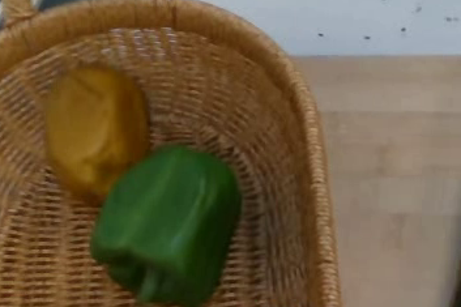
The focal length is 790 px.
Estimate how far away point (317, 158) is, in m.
0.411
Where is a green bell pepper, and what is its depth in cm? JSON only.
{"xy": [167, 217], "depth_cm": 41.8}
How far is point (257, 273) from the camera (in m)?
0.466
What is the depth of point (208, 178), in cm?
43.1
